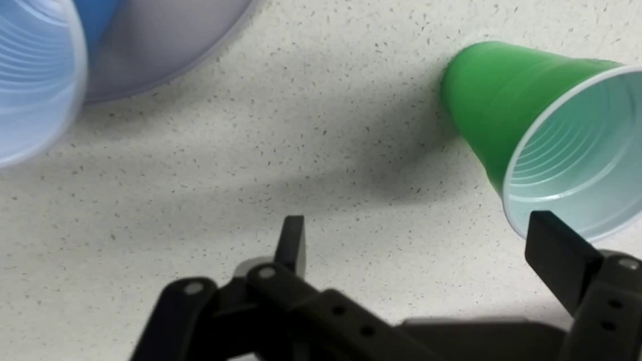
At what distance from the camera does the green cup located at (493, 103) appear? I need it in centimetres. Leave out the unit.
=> 20.1
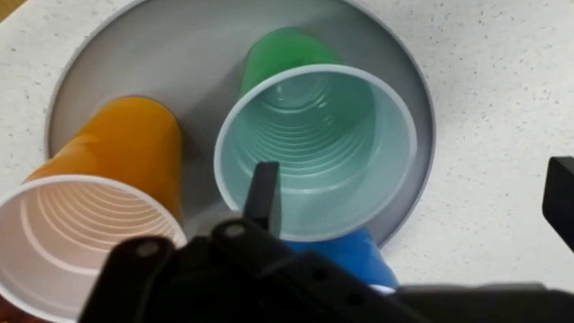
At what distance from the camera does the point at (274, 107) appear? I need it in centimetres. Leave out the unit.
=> 33.3
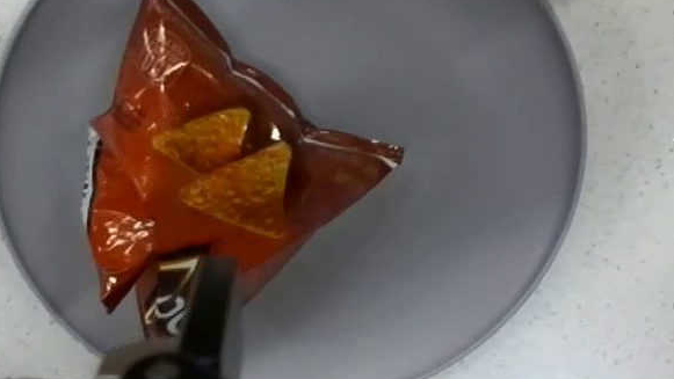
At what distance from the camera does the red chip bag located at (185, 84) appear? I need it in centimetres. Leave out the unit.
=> 31.4
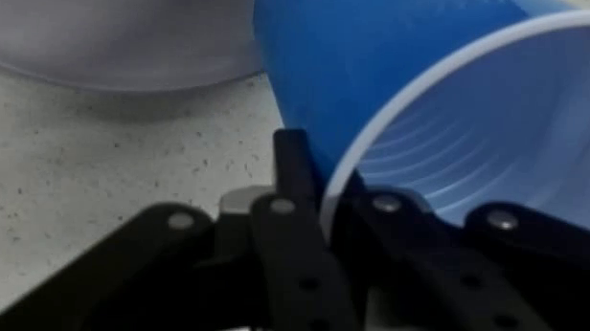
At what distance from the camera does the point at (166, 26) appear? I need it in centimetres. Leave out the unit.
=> 27.2
